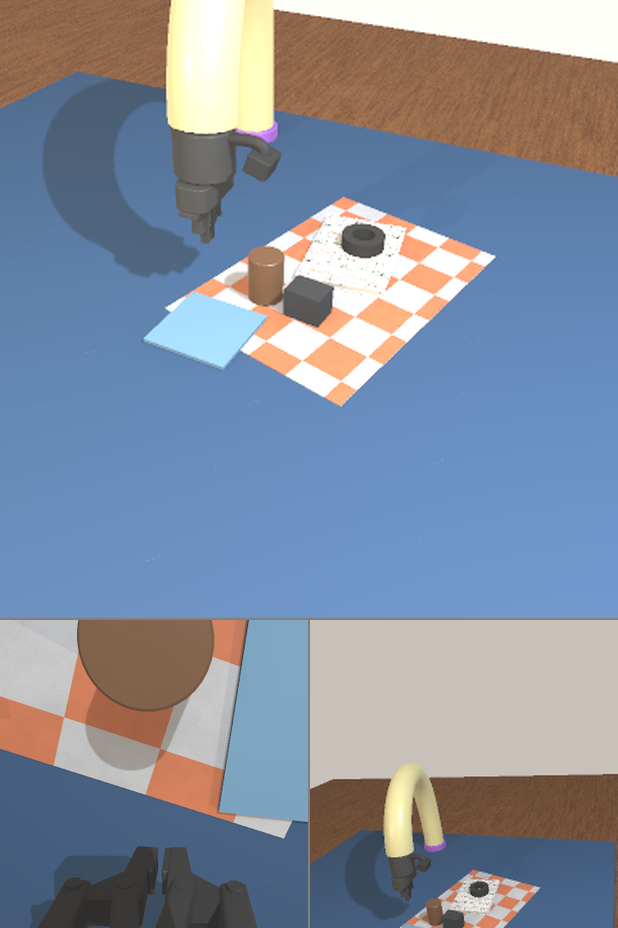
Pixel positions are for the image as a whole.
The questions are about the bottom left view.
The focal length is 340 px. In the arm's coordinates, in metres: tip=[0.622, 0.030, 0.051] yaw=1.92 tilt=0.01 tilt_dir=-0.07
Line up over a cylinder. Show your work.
Cylinder: pixel (145, 659)
Spot straight below the gripper: (172, 790)
Offset right in the image ≈ -0.004 m
Offset up in the image ≈ 0.070 m
Image right, in the arm's axes = (cos(yaw), sin(yaw)) = (cos(1.92), sin(1.92)) = (-0.342, 0.940)
Image up, in the arm's axes = (-sin(yaw), cos(yaw)) = (-0.940, -0.342)
Move = offset right × image right + offset up × image up = -0.004 × (-0.342, 0.940) + 0.070 × (-0.940, -0.342) = (-0.064, -0.028) m
New position = tip + move = (0.622, 0.030) + (-0.064, -0.028) = (0.558, 0.002) m
Length of the move = √((-0.064)² + (-0.028)²) = 0.070 m
Lined up to begin with (within 0.02 m)? 0.070 ≥ 0.02, so no
